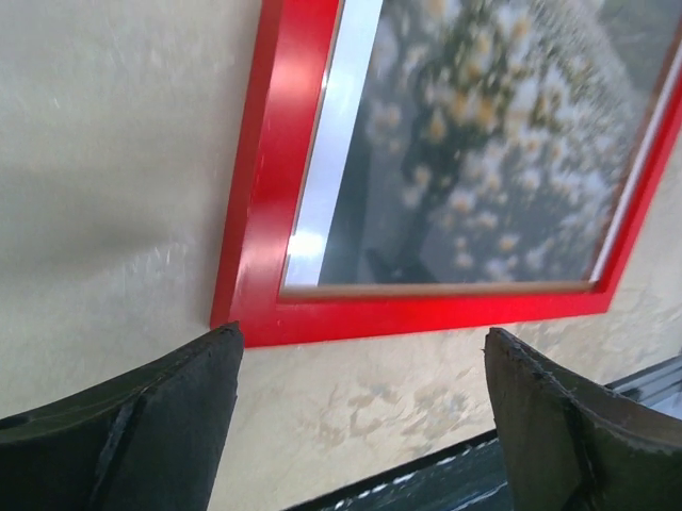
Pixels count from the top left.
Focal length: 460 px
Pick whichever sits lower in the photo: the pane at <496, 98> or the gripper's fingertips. In the photo, the gripper's fingertips appear lower than the pane at <496, 98>.
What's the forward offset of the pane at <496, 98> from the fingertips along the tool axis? It's 6 inches.
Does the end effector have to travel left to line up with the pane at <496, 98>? No
